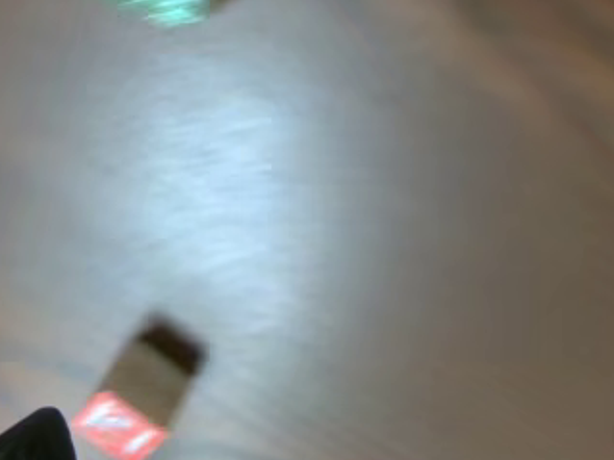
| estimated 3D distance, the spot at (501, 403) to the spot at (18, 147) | 20 cm |
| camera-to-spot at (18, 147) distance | 22 cm |
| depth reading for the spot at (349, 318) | 23 cm |
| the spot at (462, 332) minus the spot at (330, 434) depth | -4 cm |
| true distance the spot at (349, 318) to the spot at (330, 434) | 6 cm |
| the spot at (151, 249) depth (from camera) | 23 cm |
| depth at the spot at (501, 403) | 23 cm |
